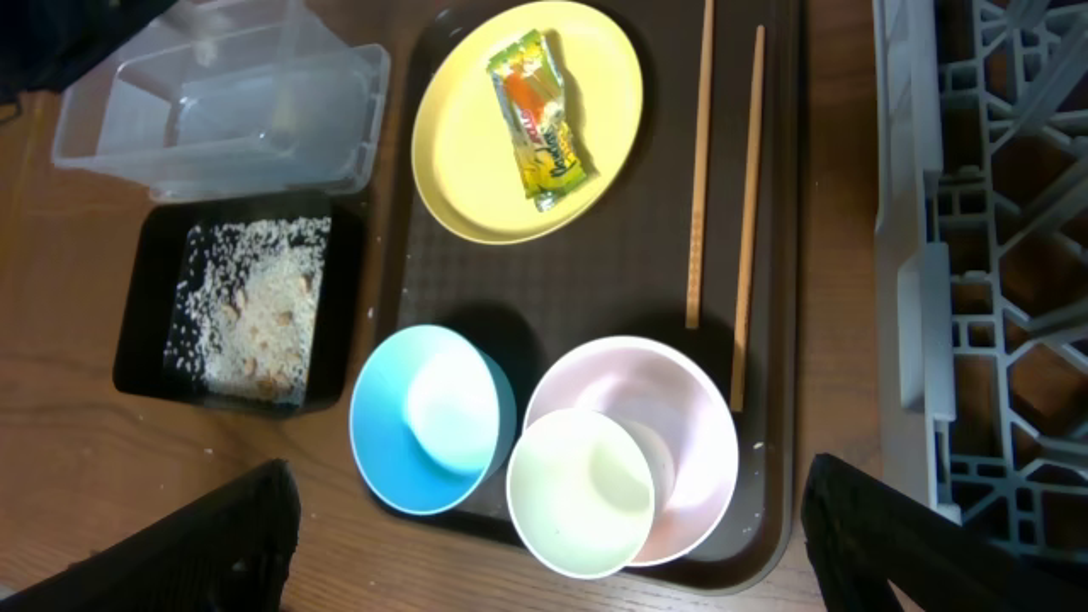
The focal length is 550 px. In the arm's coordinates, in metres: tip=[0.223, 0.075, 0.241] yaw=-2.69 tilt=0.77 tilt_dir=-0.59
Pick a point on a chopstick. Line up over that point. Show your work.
Chopstick: at (760, 34)
Spot straight below the gripper: (722, 450)
Gap right in the picture: about 0.035 m
Gap up in the picture: about 0.250 m
Picture right, in the arm's axes = (cos(yaw), sin(yaw)) = (cos(-2.69), sin(-2.69)) = (-0.900, -0.436)
Picture up, in the arm's axes = (-sin(yaw), cos(yaw)) = (0.436, -0.900)
Move = gap right * picture right + gap up * picture up = 0.035 * (-0.900, -0.436) + 0.250 * (0.436, -0.900) = (0.077, -0.240) m
New position = tip + move = (0.223, 0.075) + (0.077, -0.240) = (0.300, -0.165) m
Distance to move = sqrt(0.077^2 + (-0.240)^2) = 0.252 m
Lined up before the move (within 0.02 m)? 0.252 >= 0.02, so no
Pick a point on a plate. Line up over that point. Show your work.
Plate: at (478, 203)
Spot straight below the gripper: (722, 450)
Gap right in the picture: about -0.171 m
Gap up in the picture: about 0.175 m
Picture right, in the arm's axes = (cos(yaw), sin(yaw)) = (cos(-2.69), sin(-2.69)) = (-0.900, -0.436)
Picture up, in the arm's axes = (-sin(yaw), cos(yaw)) = (0.436, -0.900)
Move = gap right * picture right + gap up * picture up = -0.171 * (-0.900, -0.436) + 0.175 * (0.436, -0.900) = (0.230, -0.083) m
New position = tip + move = (0.223, 0.075) + (0.230, -0.083) = (0.453, -0.008) m
Distance to move = sqrt(0.230^2 + (-0.083)^2) = 0.245 m
Lined up before the move (within 0.02 m)? 0.245 >= 0.02, so no
